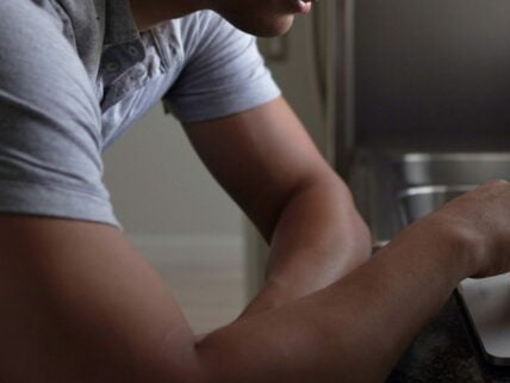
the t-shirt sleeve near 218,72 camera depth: 122 centimeters
